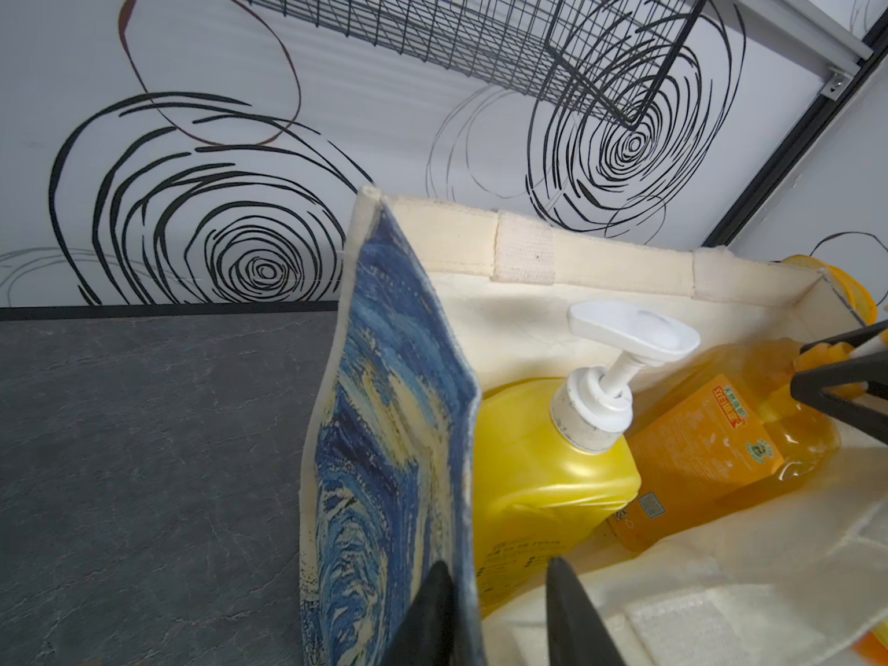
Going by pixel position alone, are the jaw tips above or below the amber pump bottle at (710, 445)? Below
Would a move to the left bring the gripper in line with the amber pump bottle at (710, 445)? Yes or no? No
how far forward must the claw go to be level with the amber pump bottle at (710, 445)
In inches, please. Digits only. 6.0
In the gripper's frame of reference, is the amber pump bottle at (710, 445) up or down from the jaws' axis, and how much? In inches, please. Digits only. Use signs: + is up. -3.5
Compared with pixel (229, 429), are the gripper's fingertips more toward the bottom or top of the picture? Bottom
